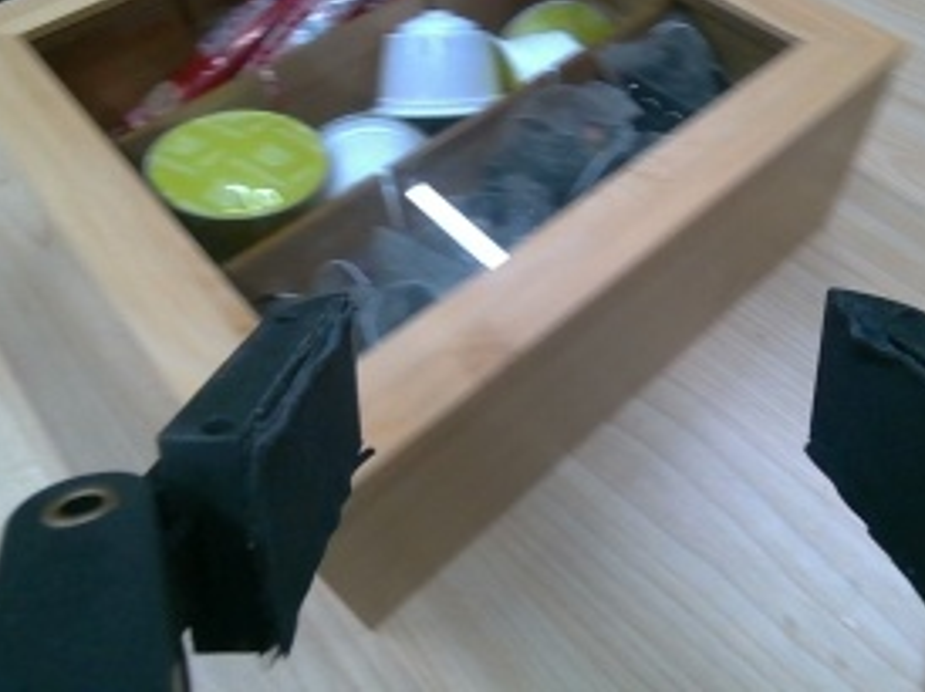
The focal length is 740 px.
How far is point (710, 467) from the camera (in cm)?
23.9
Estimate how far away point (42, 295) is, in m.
0.29
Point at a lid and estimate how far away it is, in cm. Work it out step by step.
Position in the image: (234, 167)
Opposite edges: (146, 165), (325, 165)
Size in the image = 325 - 146 = 179 px
True size ≈ 5.3 cm
Depth = focal length * true size / size in the image = 740 * 5.3 / 179 = 21.9 cm
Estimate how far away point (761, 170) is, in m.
0.21
